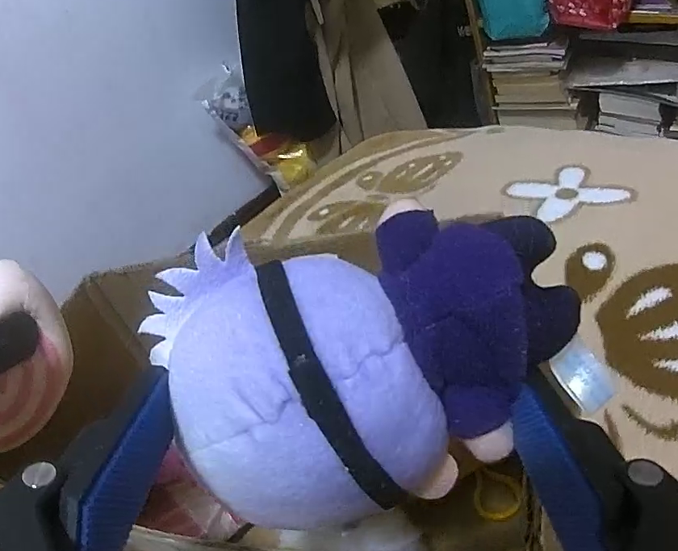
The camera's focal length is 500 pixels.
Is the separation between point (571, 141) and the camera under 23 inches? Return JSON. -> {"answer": true}
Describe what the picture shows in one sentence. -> A two-fingered gripper holds a plush doll with pale lavender hair and dark purple clothes above an open cardboard box, with a patterned bedspread, hanging clothes and stacked books behind it.
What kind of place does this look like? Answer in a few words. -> A cluttered bedroom
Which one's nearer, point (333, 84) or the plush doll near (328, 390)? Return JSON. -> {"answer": "plush doll near (328, 390)"}
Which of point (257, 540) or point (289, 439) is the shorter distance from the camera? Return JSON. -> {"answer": "point (289, 439)"}
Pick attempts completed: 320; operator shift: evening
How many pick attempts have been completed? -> 320 pick attempts have been completed.
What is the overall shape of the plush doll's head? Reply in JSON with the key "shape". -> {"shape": "round"}
